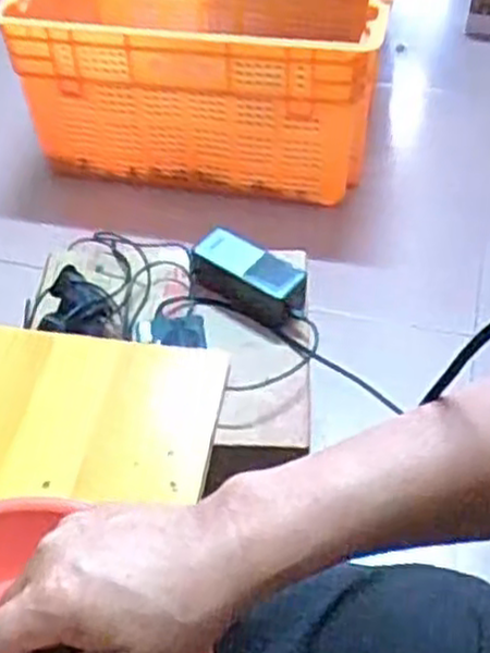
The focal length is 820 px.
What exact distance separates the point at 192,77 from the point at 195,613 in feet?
3.24

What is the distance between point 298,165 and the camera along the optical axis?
4.244 feet

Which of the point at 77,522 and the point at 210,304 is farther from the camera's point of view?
the point at 210,304

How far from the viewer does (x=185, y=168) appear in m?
1.33

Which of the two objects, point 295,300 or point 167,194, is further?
point 167,194

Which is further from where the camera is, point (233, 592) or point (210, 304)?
point (210, 304)

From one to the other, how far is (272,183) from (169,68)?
253mm

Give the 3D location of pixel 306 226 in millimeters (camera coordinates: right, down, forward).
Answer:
(107, -175, 1436)

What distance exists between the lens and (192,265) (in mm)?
918

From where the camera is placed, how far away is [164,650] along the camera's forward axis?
0.35 meters

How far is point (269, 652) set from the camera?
1.820 feet

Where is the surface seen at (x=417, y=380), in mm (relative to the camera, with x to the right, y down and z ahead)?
(263, 82, 1264)

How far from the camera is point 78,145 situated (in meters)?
1.35

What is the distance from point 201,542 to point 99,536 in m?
0.05

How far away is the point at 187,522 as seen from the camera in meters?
0.37

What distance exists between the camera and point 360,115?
1.20 metres

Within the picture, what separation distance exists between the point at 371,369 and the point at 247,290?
16.25 inches

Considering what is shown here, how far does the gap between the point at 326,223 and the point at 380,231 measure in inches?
5.04

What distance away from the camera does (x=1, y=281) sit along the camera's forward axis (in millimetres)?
1339

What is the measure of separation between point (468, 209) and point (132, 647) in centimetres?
137.6

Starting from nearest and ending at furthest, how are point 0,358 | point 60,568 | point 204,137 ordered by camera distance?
point 60,568 < point 0,358 < point 204,137

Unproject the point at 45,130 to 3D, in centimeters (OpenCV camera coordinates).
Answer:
(-33.3, -32.8, 134.4)

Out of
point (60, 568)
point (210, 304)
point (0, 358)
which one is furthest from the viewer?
point (210, 304)
